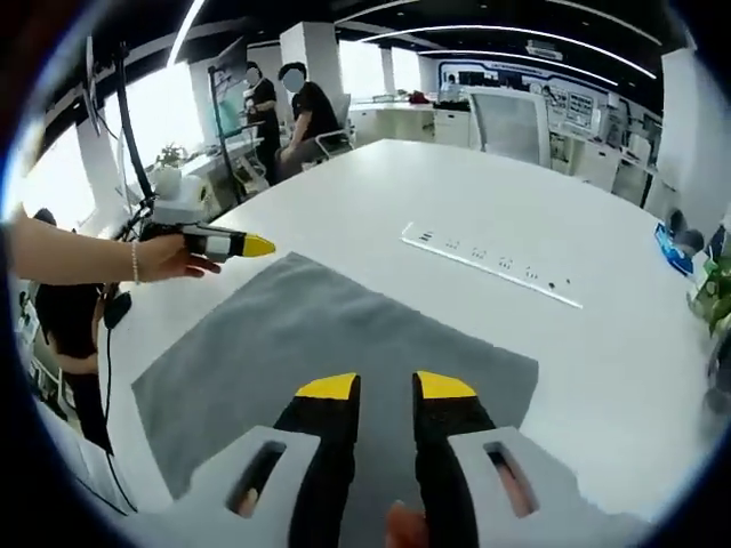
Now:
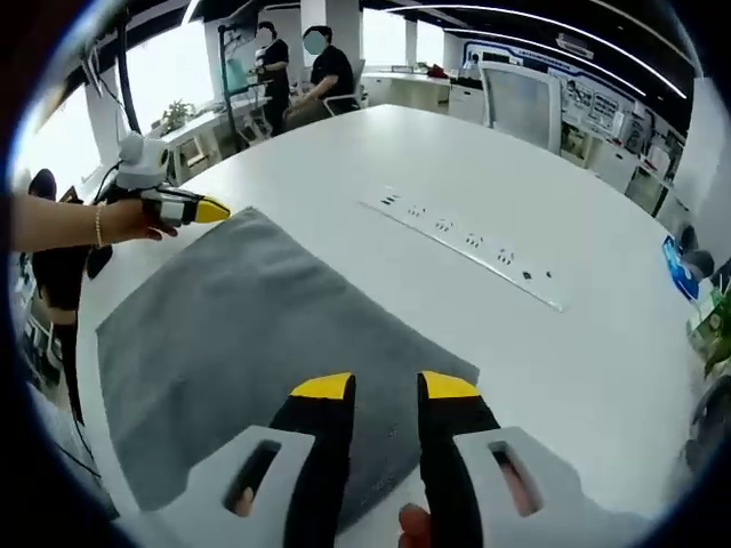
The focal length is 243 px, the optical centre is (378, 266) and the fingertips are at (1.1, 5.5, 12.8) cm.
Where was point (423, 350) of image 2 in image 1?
[490, 355]
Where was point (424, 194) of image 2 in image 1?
[448, 225]
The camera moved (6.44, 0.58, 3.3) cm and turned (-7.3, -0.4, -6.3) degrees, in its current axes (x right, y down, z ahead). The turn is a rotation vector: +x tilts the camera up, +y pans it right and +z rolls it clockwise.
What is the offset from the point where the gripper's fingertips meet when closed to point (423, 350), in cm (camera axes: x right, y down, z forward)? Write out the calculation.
Match in image 1: (490, 355)
Lens distortion: too large to triangulate
Depth by eye ≈ 17.8 cm
Right of the camera ≈ 3.5 cm
Down from the camera ≈ 6.5 cm
From the fingertips = (right, down, depth) − fingertips = (3.5, 6.5, 17.8) − (1.1, 5.5, 12.8) = (2.4, 1.0, 5.0) cm
Is that point where the fingertips would close? no
